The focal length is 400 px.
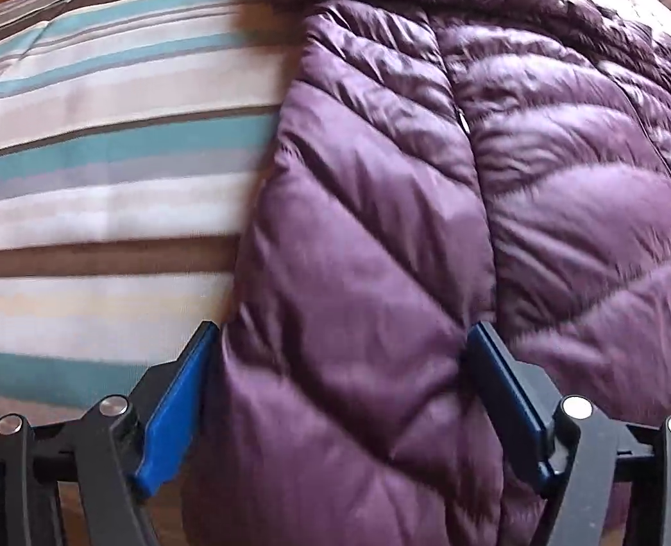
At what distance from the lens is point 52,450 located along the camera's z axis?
0.062 metres

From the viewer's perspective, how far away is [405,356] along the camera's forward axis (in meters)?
0.108

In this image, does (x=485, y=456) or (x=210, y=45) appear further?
(x=210, y=45)

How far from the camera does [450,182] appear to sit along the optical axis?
14.6cm

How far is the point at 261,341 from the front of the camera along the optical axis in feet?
0.337

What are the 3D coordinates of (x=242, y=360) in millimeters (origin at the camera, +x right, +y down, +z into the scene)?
(-24, 23, 101)

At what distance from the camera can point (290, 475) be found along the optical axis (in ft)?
0.292

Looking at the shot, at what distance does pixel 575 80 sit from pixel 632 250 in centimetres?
12.6

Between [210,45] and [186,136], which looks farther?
[210,45]

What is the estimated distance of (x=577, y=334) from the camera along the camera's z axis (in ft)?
0.384

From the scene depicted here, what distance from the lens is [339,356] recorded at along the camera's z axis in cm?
10.5

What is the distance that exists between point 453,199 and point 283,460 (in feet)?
0.346

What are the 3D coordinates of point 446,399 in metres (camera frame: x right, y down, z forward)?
(0.031, 0.037, 0.106)

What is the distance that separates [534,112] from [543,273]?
90 mm

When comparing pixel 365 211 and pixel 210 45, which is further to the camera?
pixel 210 45

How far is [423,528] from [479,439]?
0.100ft

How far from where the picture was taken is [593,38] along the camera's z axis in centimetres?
24.1

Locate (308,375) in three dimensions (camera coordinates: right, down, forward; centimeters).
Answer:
(-0.7, 2.7, 10.1)

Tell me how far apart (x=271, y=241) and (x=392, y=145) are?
69 mm

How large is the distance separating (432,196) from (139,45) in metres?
0.243

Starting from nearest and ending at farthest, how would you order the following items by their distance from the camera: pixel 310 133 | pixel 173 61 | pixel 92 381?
pixel 92 381 < pixel 310 133 < pixel 173 61

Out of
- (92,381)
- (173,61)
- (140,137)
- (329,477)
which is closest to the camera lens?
(329,477)

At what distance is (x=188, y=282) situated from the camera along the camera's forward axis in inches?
5.49
